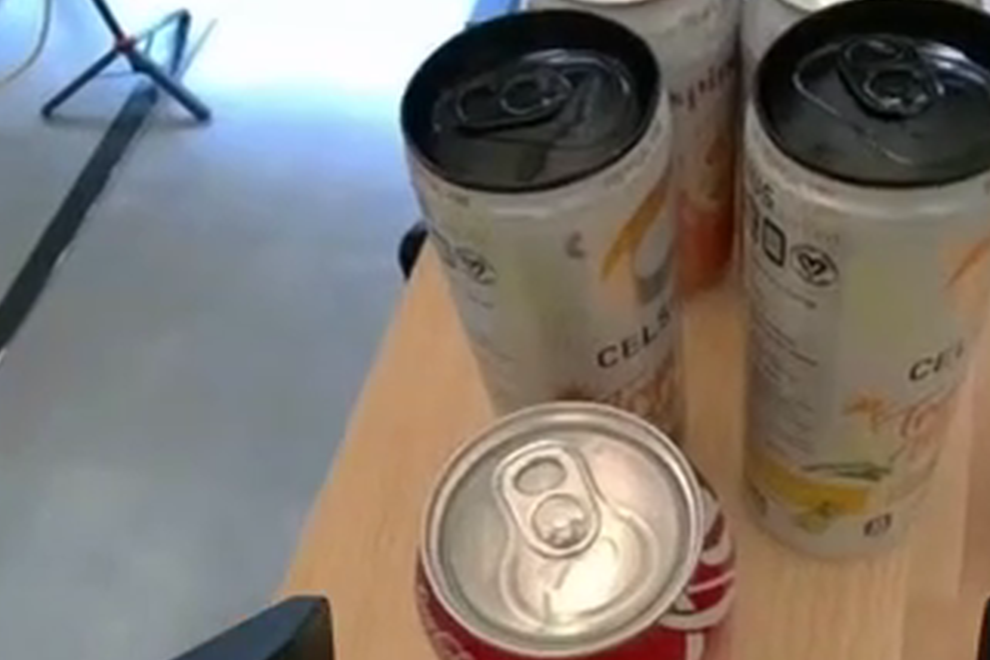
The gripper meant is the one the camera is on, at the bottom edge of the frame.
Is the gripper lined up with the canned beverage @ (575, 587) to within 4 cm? Yep
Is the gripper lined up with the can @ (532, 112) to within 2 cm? Nope
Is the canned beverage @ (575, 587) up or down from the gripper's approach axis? Down
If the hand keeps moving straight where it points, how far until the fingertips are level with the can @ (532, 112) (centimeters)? 11.9 cm
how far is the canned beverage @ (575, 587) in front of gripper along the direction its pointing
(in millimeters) 67 mm
